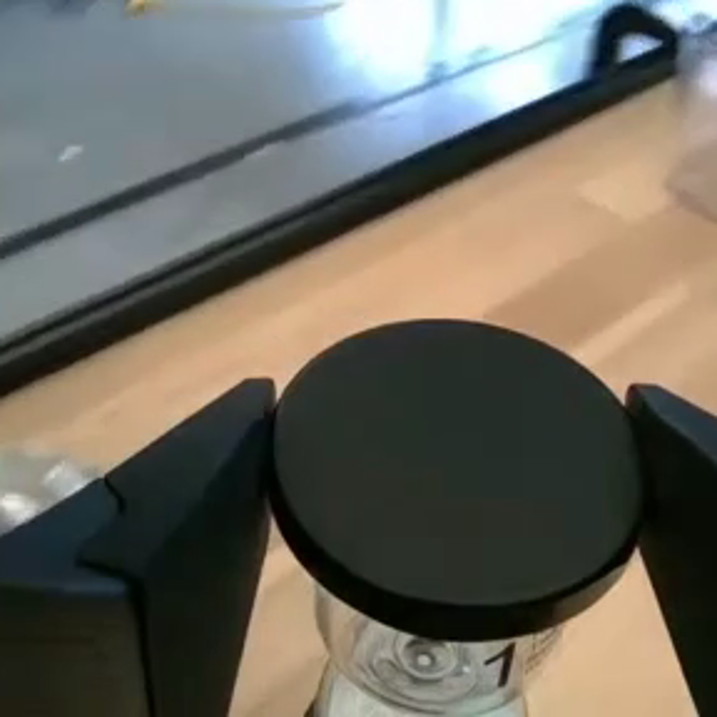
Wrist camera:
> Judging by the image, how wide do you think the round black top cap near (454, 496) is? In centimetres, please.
Roughly 4.2 cm
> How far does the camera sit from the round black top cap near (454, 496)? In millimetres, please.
Roughly 91 mm
